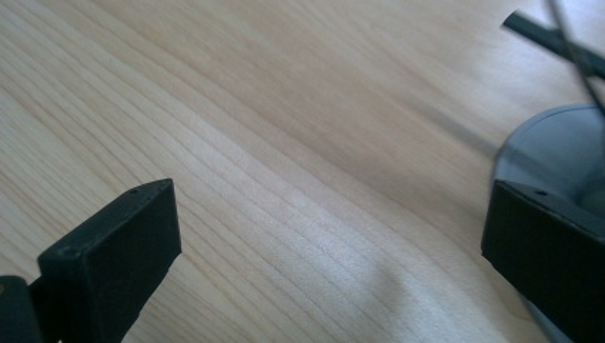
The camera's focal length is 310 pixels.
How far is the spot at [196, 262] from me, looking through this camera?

129 mm

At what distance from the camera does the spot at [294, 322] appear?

120 mm

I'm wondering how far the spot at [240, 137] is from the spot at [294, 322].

89 mm

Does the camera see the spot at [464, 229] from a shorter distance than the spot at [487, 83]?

Yes

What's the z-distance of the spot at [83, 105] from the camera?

162 mm

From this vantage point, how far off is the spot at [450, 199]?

149 mm

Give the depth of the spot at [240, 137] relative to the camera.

158 mm

